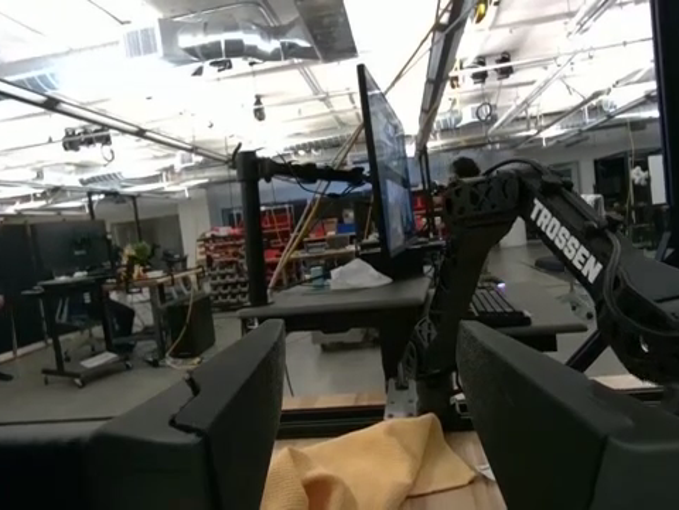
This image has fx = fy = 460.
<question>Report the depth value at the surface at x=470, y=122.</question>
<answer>About 4.89 m.</answer>
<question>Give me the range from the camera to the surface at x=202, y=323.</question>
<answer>About 3.97 m.</answer>
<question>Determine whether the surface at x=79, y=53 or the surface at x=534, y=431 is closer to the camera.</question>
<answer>The surface at x=534, y=431.</answer>
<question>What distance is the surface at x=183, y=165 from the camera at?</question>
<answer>About 5.11 m.</answer>
